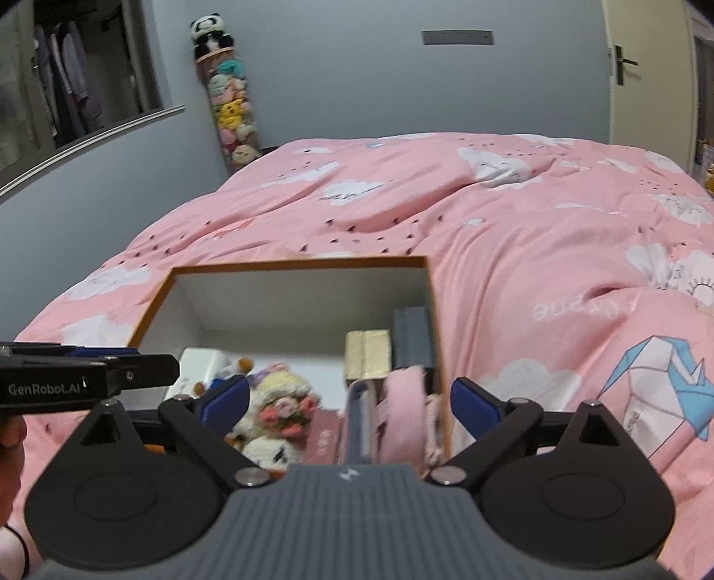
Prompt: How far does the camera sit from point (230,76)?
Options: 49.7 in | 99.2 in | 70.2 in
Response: 70.2 in

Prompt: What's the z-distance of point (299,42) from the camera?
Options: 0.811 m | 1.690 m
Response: 1.690 m

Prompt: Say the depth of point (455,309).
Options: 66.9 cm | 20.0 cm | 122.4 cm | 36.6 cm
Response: 36.6 cm

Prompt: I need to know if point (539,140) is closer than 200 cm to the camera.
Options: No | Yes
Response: Yes

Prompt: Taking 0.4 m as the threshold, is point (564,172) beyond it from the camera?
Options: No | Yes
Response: Yes

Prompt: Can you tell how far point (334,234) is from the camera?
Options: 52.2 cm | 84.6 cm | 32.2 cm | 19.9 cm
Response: 52.2 cm

